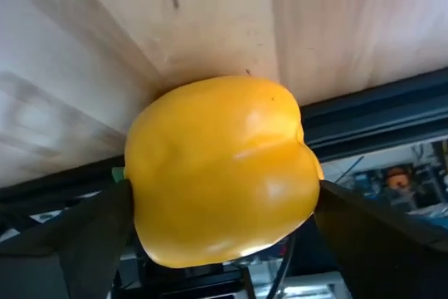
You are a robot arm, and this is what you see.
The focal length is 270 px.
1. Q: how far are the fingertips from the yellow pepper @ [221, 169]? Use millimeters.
~26 millimeters
